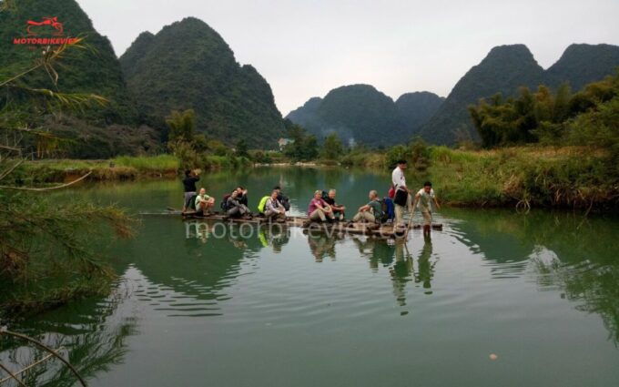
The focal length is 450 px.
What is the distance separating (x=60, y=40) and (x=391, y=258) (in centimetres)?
685

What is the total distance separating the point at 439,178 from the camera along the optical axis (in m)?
18.9

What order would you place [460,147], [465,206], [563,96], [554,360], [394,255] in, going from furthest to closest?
[460,147] > [563,96] > [465,206] > [394,255] > [554,360]

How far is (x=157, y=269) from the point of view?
808 centimetres

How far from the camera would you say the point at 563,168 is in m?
14.9

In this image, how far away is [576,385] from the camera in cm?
405

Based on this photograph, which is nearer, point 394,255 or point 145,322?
point 145,322

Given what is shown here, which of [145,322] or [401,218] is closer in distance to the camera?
[145,322]

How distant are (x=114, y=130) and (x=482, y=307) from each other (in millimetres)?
55273

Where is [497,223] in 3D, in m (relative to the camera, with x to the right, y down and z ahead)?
(5.45, 0.87, 12.94)

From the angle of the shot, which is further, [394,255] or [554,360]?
[394,255]

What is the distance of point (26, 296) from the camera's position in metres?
5.54

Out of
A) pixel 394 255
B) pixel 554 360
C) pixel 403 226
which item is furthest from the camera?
pixel 403 226

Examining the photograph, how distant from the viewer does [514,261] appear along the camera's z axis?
844cm

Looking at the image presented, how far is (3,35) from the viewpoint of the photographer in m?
57.5

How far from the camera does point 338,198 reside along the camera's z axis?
2081cm

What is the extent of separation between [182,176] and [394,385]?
35.2 metres

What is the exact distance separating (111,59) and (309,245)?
3156 inches

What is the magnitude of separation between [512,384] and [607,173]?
1233cm

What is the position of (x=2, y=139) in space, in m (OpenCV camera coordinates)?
(-3.23, -0.57, 4.70)

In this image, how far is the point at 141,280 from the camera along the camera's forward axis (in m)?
7.39

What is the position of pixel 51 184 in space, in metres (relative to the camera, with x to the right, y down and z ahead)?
(-3.38, -0.12, 5.84)

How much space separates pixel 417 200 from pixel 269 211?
4255mm
